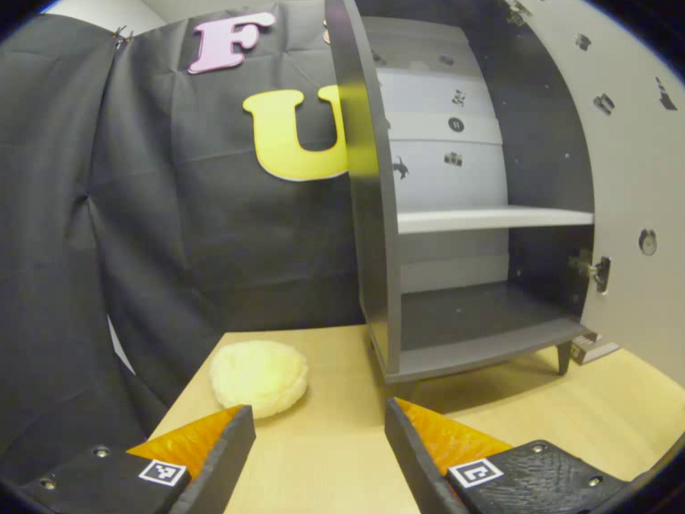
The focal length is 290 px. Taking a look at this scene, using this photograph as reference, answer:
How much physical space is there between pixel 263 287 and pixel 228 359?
32.9 cm

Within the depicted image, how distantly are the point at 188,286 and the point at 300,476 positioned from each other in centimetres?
66.8

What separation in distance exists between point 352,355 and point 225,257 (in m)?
0.456

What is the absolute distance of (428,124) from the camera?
1.954 feet

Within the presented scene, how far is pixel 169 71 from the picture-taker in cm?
66.1

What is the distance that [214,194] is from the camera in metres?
0.724

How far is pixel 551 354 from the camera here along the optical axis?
537mm

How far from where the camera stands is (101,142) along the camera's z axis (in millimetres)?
639

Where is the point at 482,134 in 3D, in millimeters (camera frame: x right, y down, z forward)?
(358, -351, 606)

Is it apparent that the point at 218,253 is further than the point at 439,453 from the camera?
Yes

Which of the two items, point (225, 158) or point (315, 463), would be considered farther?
point (225, 158)

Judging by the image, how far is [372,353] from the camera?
68.2 cm

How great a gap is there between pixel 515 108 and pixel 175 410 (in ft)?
3.584

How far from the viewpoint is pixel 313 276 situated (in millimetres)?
801

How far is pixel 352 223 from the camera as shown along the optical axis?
77.7 cm

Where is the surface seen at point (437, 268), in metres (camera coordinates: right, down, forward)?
(0.227, 0.030, 0.655)

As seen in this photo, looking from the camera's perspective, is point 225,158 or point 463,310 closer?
point 463,310

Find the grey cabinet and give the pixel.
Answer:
(374, 209)
